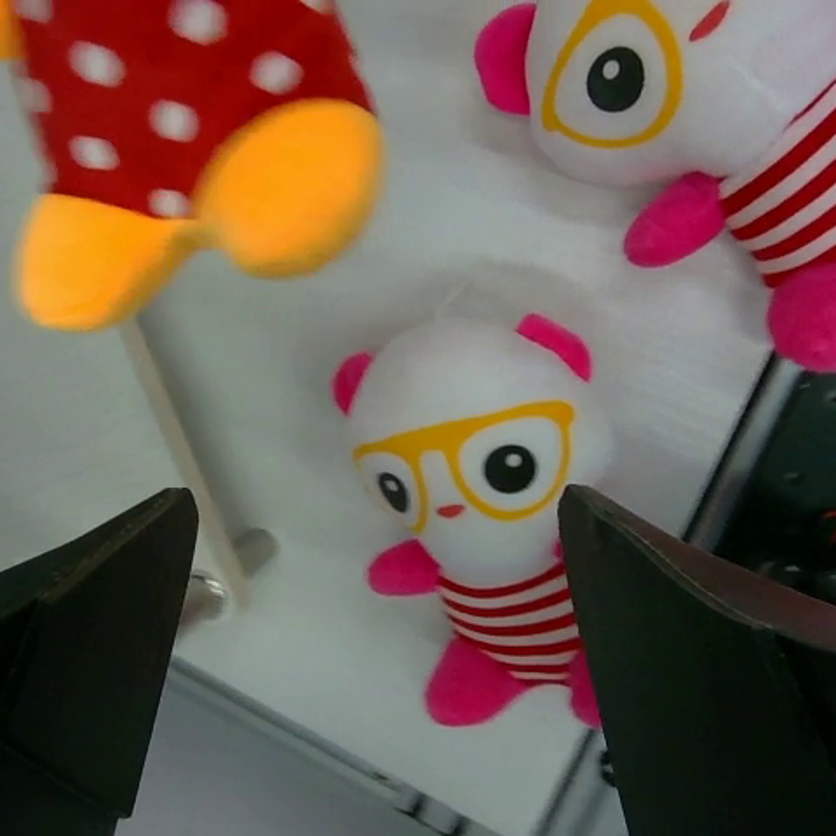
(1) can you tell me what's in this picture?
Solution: a few stuffed toys with pink, red, white and yellow-orange parts are on or above a white surface, with dark gripper fingers at the bottom corners.
(2) In this image, is the white-faced toy near <476, 462> less than 7 inches from the tips of the fingers?
Solution: yes
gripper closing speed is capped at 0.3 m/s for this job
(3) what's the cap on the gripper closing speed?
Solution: it's capped at 0.3 m/s.
(4) How much left-right adjustment before the fingers are lined up with the point near <180, 471>?
Solution: left: 4.1 inches
(5) Along the gripper's forward direction, how far do the fingertips have left to the point near <180, 471>?
Solution: 5.2 inches
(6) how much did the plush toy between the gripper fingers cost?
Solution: i can't tell its price from a photo.
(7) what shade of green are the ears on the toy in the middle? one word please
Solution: pink
